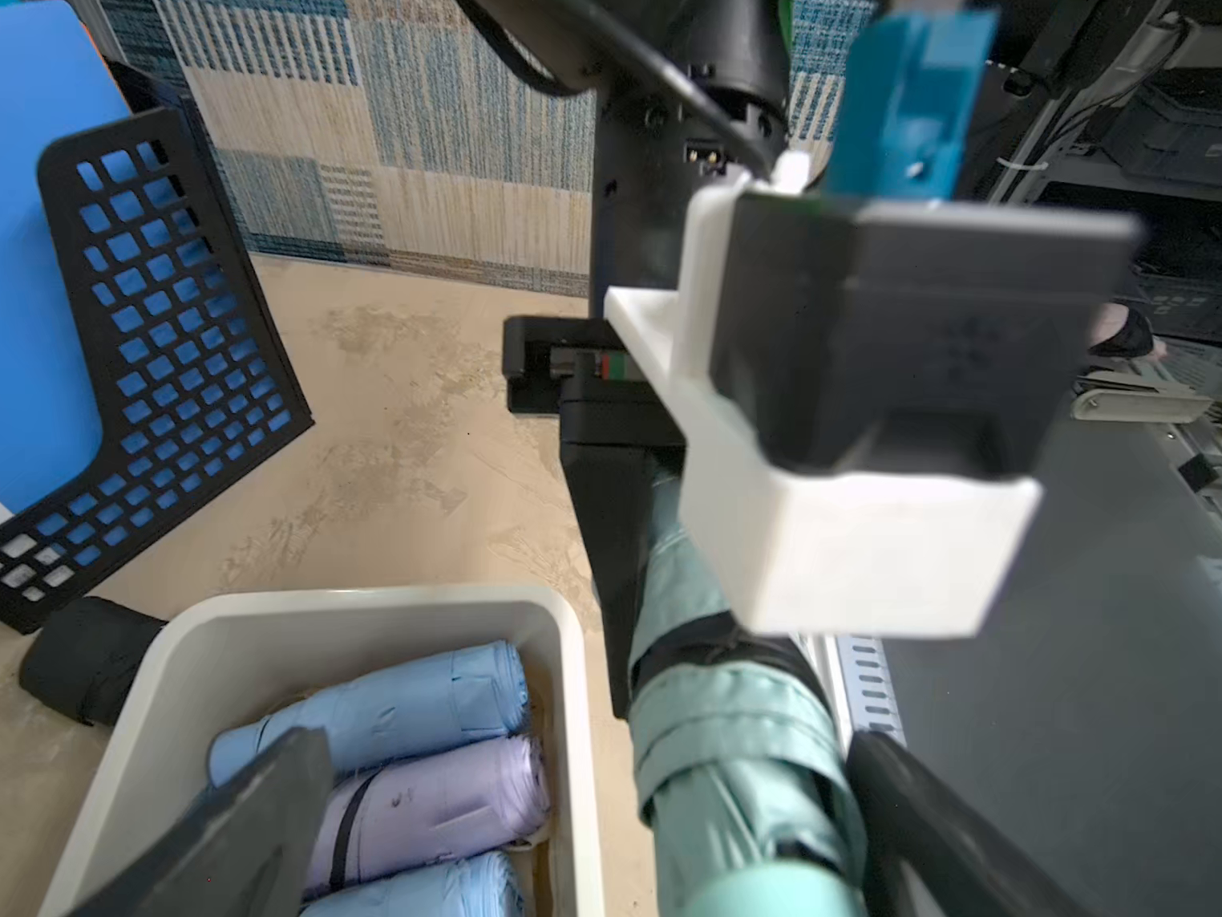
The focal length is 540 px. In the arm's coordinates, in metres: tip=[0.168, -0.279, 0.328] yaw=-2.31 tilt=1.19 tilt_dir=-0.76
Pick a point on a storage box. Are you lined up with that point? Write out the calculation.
Storage box: pixel (243, 653)
Where the gripper would land if lowered vertically: (572, 871)
Offset right in the picture ~ -0.178 m
Offset up in the picture ~ 0.090 m
Picture right, in the arm's axes = (cos(yaw), sin(yaw)) = (cos(-2.31), sin(-2.31)) = (-0.674, -0.739)
Picture up, in the arm's axes = (-sin(yaw), cos(yaw)) = (0.739, -0.674)
Move = offset right * picture right + offset up * picture up = -0.178 * (-0.674, -0.739) + 0.090 * (0.739, -0.674) = (0.186, 0.071) m
Goal = tip + move = (0.168, -0.279) + (0.186, 0.071) = (0.354, -0.208) m
Distance to move = sqrt(0.186**2 + 0.071**2) = 0.199 m
Lined up (within 0.02 m)? 0.199 >= 0.02, so no
